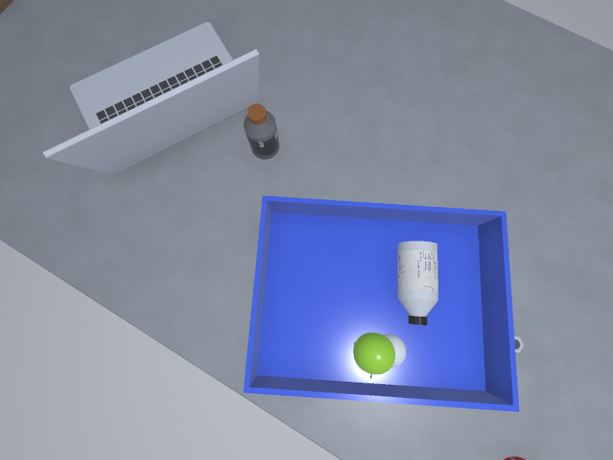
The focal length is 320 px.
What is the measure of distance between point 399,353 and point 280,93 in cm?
53.1

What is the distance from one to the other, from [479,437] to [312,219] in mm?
454

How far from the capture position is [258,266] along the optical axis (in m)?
0.50

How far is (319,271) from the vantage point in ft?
1.88

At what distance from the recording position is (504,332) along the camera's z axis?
49.5 cm

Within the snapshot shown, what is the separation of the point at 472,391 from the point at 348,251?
1.000 ft

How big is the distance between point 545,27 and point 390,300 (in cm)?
68.1

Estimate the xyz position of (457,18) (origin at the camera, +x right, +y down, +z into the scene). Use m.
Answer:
(0.327, -0.456, 0.691)

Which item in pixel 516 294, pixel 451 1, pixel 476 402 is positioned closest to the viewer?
pixel 476 402

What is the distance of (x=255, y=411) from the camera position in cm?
130.0

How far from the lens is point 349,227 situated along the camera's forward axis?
590mm

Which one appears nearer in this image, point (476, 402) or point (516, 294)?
point (476, 402)

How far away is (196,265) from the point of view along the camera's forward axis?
577mm

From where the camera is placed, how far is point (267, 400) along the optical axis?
1.743ft

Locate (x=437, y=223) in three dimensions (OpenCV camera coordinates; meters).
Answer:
(0.244, -0.012, 0.593)

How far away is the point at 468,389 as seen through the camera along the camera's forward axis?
534 millimetres

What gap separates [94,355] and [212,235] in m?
1.16

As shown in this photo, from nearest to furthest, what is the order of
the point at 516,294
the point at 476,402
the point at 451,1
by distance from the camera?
the point at 476,402 → the point at 516,294 → the point at 451,1

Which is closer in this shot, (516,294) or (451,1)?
(516,294)

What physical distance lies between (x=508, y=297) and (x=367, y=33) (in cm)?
58.5

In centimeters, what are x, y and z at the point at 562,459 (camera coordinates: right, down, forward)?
(41.2, 37.0, 51.6)

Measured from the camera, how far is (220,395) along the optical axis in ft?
4.30
